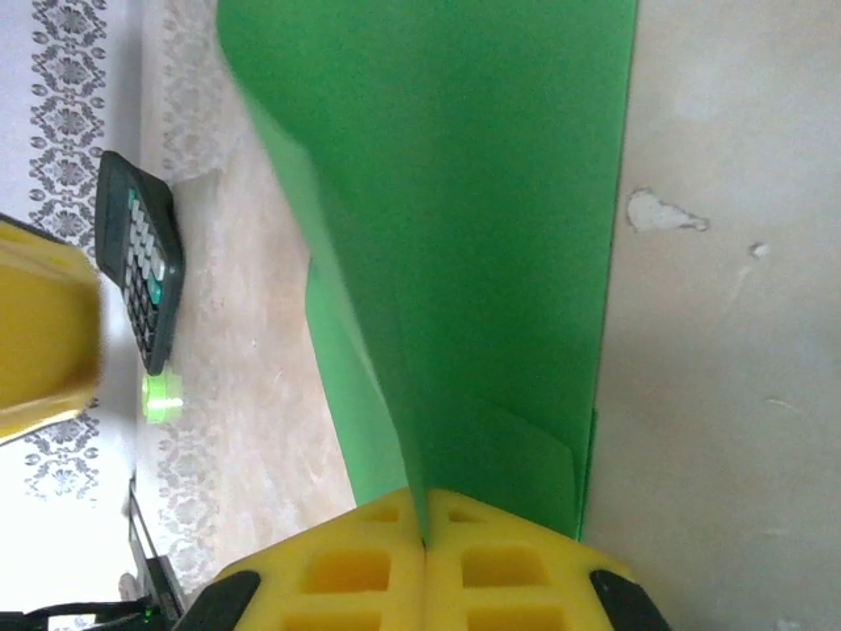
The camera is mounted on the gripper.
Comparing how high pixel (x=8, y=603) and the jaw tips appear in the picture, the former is lower.
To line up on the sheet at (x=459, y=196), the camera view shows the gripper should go up.
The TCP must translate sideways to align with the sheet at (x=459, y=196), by 0.3 inches to the right.
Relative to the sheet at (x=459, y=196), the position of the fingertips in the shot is lower.
